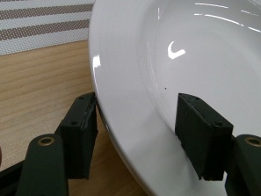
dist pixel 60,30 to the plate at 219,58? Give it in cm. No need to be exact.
Roughly 15 cm
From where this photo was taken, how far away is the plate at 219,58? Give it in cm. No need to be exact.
Roughly 18 cm
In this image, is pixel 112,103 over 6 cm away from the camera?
Yes
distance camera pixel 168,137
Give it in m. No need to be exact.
Roughly 0.09 m
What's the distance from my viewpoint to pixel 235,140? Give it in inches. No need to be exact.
Roughly 3 in
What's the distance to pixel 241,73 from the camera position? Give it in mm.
Roughly 179 mm
